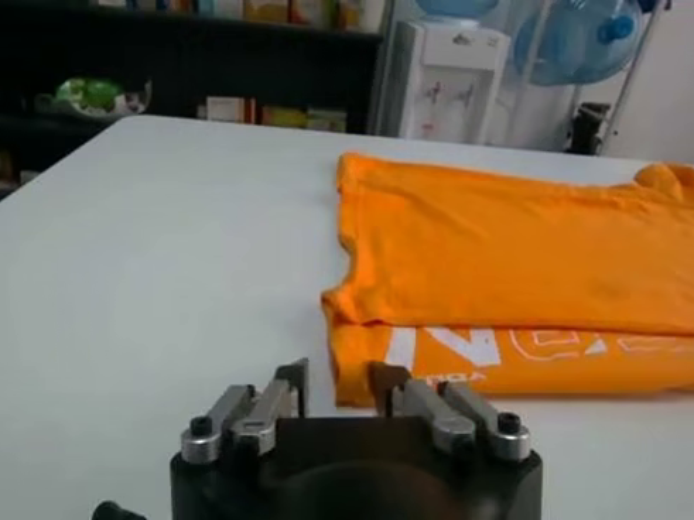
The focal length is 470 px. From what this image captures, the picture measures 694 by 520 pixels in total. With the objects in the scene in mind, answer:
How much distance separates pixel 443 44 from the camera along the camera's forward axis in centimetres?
140.5

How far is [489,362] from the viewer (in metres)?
0.255

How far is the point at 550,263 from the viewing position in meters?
0.365

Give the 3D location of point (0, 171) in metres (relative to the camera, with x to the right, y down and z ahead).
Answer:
(-1.417, -0.361, 1.800)

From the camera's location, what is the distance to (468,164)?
0.550 meters

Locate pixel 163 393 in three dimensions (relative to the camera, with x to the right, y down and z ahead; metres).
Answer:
(-0.086, 0.062, 0.210)

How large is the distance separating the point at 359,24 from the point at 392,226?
132.4 cm

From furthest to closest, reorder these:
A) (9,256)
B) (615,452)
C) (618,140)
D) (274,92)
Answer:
1. (618,140)
2. (274,92)
3. (9,256)
4. (615,452)

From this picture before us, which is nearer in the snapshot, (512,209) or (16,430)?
(16,430)

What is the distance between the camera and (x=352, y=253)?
33.5cm

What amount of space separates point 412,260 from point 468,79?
1.317 metres

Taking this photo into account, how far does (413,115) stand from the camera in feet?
5.023

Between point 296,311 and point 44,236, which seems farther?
point 44,236

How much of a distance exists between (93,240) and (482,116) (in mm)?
1452

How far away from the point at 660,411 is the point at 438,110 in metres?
1.418

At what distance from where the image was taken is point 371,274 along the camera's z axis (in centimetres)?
31.5

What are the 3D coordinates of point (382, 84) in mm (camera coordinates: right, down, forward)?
(122, -615, 1639)

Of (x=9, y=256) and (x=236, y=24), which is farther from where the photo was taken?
(x=236, y=24)

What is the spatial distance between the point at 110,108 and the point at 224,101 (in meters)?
0.391

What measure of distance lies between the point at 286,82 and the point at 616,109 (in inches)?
45.50

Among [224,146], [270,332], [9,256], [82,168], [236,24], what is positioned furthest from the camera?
[236,24]

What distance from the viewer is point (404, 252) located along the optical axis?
353mm

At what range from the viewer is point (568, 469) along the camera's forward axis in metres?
0.204
